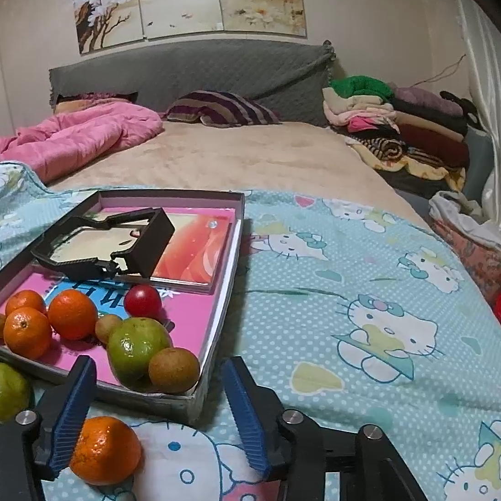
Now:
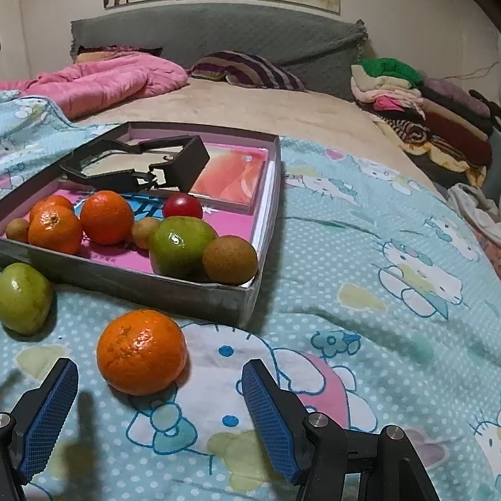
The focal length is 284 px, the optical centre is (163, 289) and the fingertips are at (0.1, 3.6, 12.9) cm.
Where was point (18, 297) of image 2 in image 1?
out of view
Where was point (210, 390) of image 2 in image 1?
[160, 479]
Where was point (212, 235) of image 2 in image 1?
[159, 342]
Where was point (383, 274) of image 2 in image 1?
[342, 346]
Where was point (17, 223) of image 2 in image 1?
out of view
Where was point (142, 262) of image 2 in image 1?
[104, 360]
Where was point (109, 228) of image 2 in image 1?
[74, 328]
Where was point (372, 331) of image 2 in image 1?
[324, 413]
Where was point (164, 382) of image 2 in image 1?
[122, 474]
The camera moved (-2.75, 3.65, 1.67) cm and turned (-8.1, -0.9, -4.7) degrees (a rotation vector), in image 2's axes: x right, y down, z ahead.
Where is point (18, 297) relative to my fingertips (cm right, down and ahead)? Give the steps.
In image 1: out of view, so can't triangulate
Depth by eye: about 15.0 cm
Right of the camera: about -8.5 cm
Down from the camera: about 0.5 cm
From the fingertips = (right, down, depth) - fingertips = (-8.5, 0.5, 15.0) - (0.1, 3.6, 12.9) = (-8.6, -3.1, 2.1) cm
Would closing now pinch that exact spot? no
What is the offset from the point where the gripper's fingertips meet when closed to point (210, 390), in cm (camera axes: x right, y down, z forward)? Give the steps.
In image 1: (160, 479)
Lens distortion: too large to triangulate
Depth by eye: about 11.9 cm
Right of the camera: about 2.1 cm
Down from the camera: about 4.5 cm
From the fingertips = (right, down, depth) - fingertips = (2.1, 4.5, 11.9) - (0.1, 3.6, 12.9) = (2.0, 0.9, -1.0) cm
Would closing now pinch that exact spot? yes
